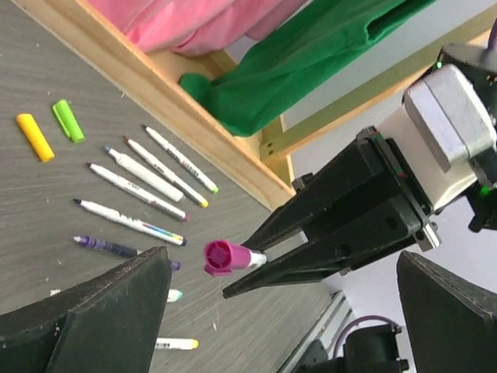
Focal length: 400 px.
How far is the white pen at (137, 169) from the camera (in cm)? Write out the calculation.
True size ~ 10.1 cm
Edges: (104, 147), (180, 198)
Size in the image = sqrt((180 - 104)**2 + (198 - 147)**2) = 92 px
Distance = focal length * true size / size in the image = 400 * 10.1 / 92 = 43.9 cm
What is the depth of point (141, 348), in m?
0.121
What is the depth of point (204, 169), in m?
0.569
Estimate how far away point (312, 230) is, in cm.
26.0
